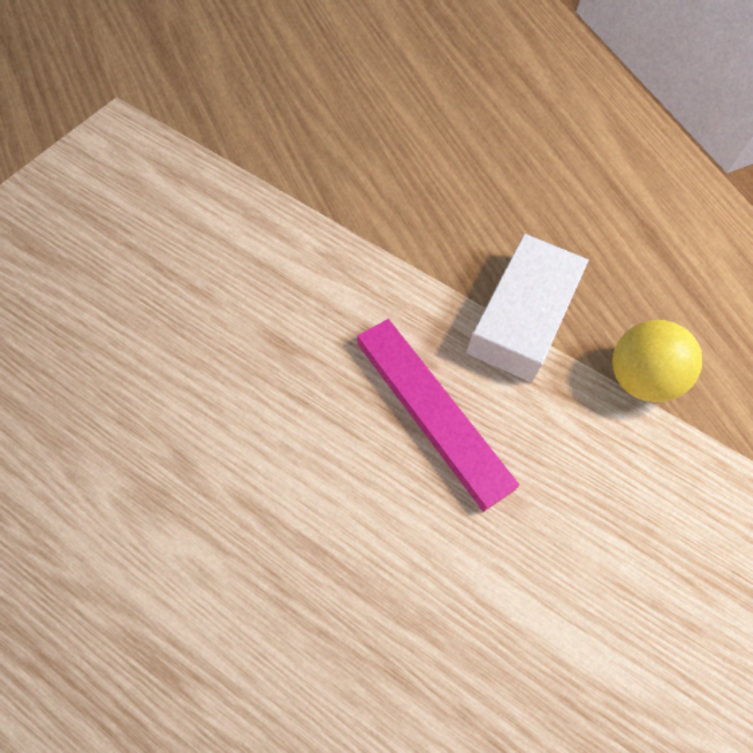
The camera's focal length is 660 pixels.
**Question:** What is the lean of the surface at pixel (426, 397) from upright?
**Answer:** 90°

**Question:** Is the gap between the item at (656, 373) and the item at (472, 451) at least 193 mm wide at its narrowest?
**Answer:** nope

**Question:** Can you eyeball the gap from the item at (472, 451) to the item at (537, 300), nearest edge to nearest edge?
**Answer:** 36 mm

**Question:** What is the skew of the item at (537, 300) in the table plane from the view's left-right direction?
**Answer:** 63°

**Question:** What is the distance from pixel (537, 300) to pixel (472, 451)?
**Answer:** 122 mm

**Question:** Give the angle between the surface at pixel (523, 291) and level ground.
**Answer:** 0°

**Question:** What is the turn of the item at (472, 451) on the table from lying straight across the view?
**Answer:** 56°

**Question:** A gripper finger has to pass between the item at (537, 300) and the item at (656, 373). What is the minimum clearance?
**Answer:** 41 mm

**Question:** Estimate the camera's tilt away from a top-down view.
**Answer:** 28°

